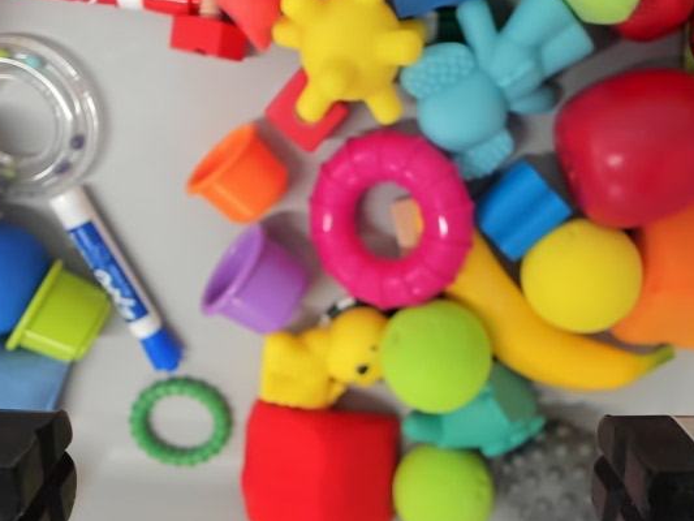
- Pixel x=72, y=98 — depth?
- 0.359 meters
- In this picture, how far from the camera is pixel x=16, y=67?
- 0.353 meters
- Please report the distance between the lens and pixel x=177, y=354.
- 0.401 meters
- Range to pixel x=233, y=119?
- 0.364 meters
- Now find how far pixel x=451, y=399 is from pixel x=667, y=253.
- 0.135 meters
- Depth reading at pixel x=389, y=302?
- 0.352 meters
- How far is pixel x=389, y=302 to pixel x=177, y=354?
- 0.139 meters
